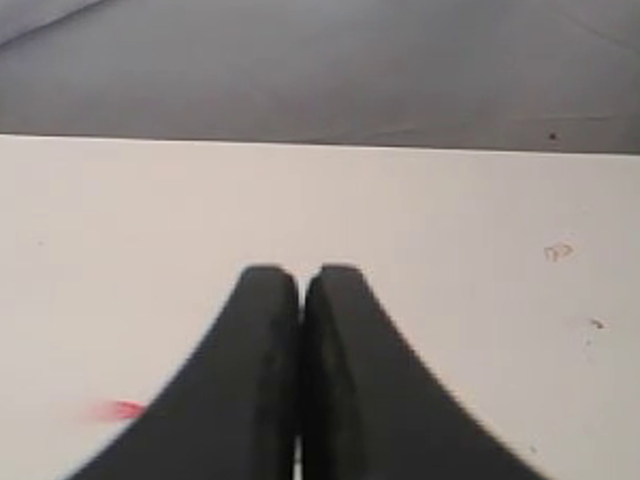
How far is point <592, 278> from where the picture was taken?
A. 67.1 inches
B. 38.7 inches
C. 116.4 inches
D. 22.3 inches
D. 22.3 inches
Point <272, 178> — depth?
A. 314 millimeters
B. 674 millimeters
B. 674 millimeters
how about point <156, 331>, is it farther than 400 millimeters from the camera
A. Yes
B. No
A. Yes
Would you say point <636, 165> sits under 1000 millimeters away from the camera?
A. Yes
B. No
A. Yes
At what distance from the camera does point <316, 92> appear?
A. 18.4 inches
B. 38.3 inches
B. 38.3 inches
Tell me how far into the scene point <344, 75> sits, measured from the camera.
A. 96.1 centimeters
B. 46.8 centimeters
A. 96.1 centimeters
